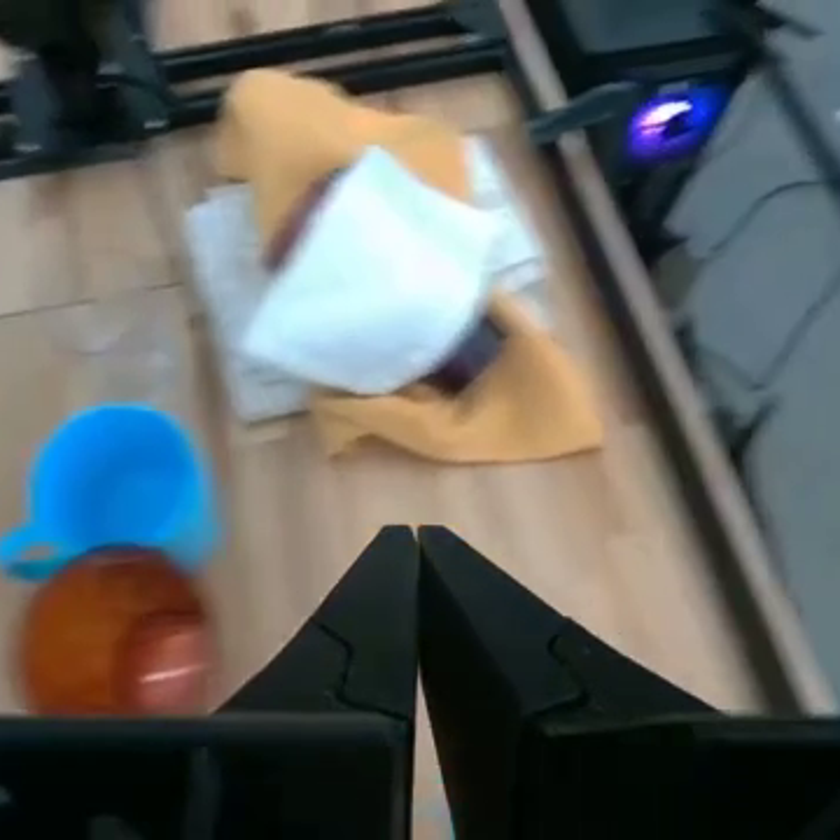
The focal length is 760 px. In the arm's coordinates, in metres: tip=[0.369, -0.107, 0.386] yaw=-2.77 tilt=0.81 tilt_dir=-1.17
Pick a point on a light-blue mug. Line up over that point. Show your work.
Light-blue mug: pixel (120, 479)
Spot straight below the gripper: (385, 735)
Offset right in the picture ≈ -0.160 m
Offset up in the picture ≈ 0.140 m
Picture right, in the arm's axes = (cos(yaw), sin(yaw)) = (cos(-2.77), sin(-2.77)) = (-0.932, -0.363)
Picture up, in the arm's axes = (-sin(yaw), cos(yaw)) = (0.363, -0.932)
Move = offset right * picture right + offset up * picture up = -0.160 * (-0.932, -0.363) + 0.140 * (0.363, -0.932) = (0.200, -0.072) m
Target = tip + move = (0.369, -0.107) + (0.200, -0.072) = (0.569, -0.179) m
Distance to move = sqrt(0.200^2 + (-0.072)^2) = 0.213 m
Lined up to begin with (within 0.02 m)? 0.213 >= 0.02, so no
